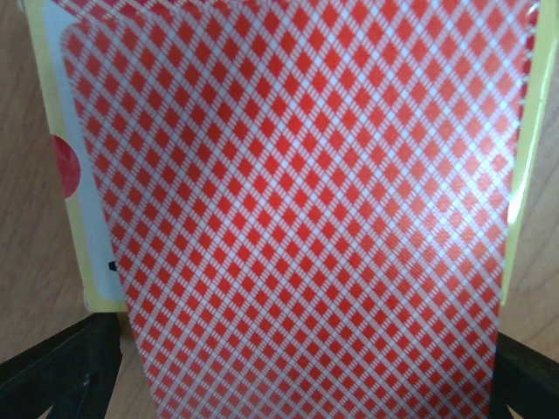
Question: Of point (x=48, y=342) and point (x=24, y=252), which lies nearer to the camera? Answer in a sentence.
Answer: Comparing point (x=48, y=342) and point (x=24, y=252), the smaller distance from the camera belongs to point (x=48, y=342).

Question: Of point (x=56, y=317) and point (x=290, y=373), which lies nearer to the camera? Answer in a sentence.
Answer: Comparing point (x=56, y=317) and point (x=290, y=373), the smaller distance from the camera belongs to point (x=290, y=373).

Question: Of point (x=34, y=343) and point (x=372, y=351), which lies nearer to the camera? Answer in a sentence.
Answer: Comparing point (x=34, y=343) and point (x=372, y=351), the smaller distance from the camera belongs to point (x=372, y=351).

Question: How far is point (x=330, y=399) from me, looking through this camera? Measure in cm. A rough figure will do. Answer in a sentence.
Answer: Looking through the camera, point (x=330, y=399) is about 6 cm away.

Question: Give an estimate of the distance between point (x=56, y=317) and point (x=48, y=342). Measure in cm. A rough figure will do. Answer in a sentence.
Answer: The straight-line distance between point (x=56, y=317) and point (x=48, y=342) is 3 cm.

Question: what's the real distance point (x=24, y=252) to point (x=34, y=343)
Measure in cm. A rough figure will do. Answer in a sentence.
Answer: The real-world distance between point (x=24, y=252) and point (x=34, y=343) is approximately 3 cm.

